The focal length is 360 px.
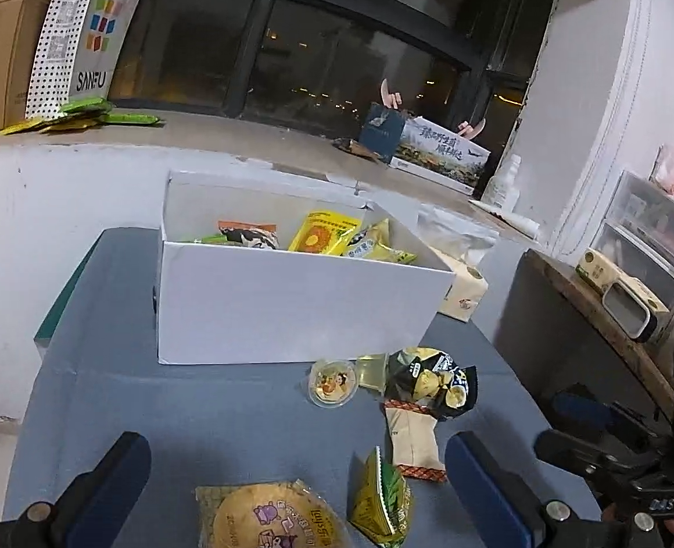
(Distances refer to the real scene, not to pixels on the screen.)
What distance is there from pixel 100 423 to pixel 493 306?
2.798ft

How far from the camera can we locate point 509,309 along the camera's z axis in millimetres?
869

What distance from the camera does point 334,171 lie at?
1.928 ft

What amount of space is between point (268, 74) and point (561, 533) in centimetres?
110.7

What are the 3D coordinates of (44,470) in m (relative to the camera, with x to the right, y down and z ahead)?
(-0.197, 0.124, 0.152)

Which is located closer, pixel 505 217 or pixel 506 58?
pixel 505 217

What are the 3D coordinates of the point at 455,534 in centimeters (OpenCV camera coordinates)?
(10.3, 20.3, 22.0)

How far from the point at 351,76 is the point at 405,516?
1107 millimetres

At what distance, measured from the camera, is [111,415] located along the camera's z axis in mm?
215

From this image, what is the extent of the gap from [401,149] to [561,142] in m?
0.439

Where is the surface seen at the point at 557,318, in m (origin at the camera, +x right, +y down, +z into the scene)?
(0.707, 0.111, 0.980)

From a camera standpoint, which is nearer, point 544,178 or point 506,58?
point 544,178

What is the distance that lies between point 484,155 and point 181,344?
3.230ft

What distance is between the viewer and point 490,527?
0.228ft

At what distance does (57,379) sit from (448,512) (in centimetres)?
34.9

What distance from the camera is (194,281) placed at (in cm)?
25.1

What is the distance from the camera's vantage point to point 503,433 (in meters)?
0.349

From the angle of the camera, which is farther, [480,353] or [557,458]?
[480,353]

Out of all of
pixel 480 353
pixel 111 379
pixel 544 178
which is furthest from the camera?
pixel 544 178

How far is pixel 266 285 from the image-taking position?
279 mm

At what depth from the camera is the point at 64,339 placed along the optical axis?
0.844 ft

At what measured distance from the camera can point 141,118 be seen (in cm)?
55.4

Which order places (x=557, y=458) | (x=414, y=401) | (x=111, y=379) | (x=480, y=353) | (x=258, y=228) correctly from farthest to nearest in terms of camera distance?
(x=480, y=353)
(x=258, y=228)
(x=414, y=401)
(x=111, y=379)
(x=557, y=458)
